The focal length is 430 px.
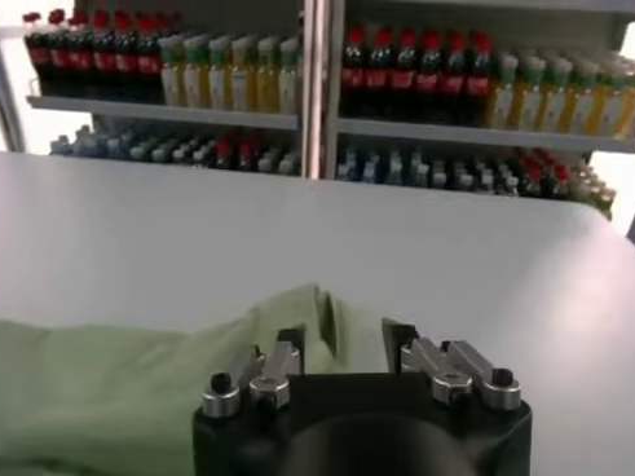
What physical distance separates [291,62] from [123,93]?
0.55 m

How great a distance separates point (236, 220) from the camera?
500 millimetres

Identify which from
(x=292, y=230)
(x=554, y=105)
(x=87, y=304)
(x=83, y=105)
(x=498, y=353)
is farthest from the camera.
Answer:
(x=83, y=105)

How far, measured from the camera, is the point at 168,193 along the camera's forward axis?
1.851 feet

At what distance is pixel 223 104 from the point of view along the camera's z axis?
51.86 inches

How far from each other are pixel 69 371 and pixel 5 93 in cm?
239.0

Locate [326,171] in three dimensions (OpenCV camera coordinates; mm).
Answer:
(29, -206, 1333)

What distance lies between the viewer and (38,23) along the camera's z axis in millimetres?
1354

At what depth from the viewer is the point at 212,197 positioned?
55.6 cm

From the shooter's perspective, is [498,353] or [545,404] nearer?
[545,404]

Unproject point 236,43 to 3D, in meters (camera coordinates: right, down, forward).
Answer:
(-0.234, -0.560, 1.250)

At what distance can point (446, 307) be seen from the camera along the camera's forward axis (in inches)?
14.54

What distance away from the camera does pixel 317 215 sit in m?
0.52

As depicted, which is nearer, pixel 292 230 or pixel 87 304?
pixel 87 304

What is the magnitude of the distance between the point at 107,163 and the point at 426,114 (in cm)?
91.0

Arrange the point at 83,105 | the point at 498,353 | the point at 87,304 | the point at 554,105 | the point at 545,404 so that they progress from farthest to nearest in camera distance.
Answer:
the point at 83,105 → the point at 554,105 → the point at 87,304 → the point at 498,353 → the point at 545,404

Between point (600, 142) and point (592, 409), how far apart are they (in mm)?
1153

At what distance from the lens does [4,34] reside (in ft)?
6.55

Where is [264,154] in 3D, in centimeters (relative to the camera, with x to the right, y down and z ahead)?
(-17.3, -27.4, 142.5)

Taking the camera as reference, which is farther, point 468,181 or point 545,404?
point 468,181

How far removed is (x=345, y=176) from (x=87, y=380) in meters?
1.13

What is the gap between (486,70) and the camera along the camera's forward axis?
116.7cm

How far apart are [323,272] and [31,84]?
1458mm
